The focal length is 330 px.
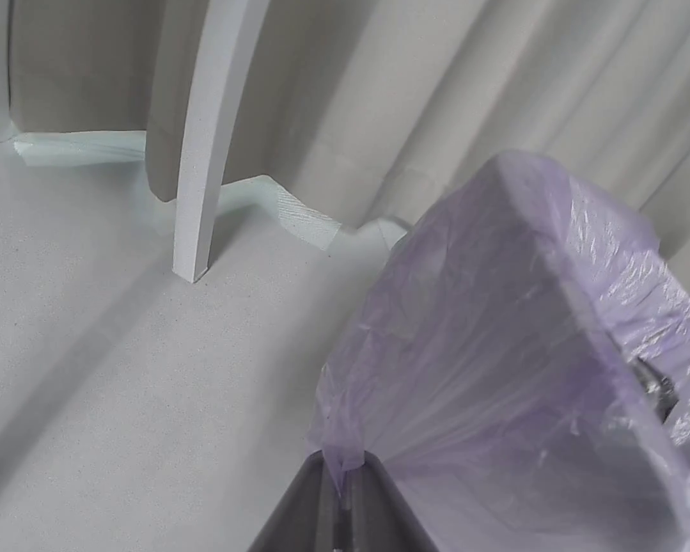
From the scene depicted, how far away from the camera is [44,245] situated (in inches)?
9.92

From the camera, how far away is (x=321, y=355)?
1.044 ft

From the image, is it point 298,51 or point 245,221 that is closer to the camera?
point 298,51

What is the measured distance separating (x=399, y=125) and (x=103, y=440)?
0.385m

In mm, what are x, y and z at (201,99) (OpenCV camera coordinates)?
(-88, -111, 182)

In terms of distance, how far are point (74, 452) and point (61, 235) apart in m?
0.218

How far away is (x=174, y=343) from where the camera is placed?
0.832 ft

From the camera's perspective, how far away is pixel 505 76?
343 mm

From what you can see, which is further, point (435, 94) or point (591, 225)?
point (435, 94)

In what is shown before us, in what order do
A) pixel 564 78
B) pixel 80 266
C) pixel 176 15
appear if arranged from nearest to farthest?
pixel 176 15, pixel 80 266, pixel 564 78

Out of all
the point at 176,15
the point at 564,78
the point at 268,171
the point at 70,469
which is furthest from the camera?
the point at 268,171

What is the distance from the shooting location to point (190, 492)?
186 mm

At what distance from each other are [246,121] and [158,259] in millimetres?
176

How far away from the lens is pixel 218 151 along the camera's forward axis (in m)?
0.215

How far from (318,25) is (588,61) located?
29.1cm

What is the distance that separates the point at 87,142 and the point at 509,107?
0.550 m

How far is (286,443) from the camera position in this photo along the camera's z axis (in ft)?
0.783

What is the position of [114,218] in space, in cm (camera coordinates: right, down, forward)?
(-25.2, -6.4, 31.3)

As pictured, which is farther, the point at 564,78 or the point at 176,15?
the point at 564,78

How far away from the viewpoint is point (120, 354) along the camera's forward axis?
0.743ft

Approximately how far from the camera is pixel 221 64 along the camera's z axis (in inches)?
6.61

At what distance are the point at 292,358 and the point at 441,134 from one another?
32.5cm

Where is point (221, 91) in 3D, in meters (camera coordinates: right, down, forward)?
(-0.075, -0.113, 0.180)
